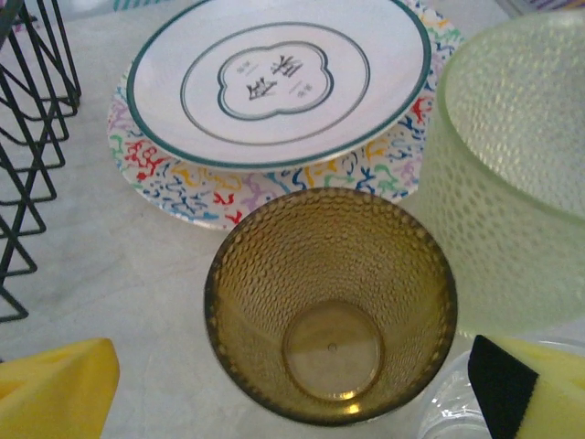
Looking at the image, how far left or right of the fingertips is the patterned bowl near (320,349)? In mm, please. Leave out the unit. Use signs: + is right.
13
How big is the sideways gap from the hand to the squiggle-patterned plate near (210,198), and which way? In mm, please. Leave out the unit. Use signs: + is right.
-47
depth of the squiggle-patterned plate near (210,198)
In mm, please. Leave out the unit.
209
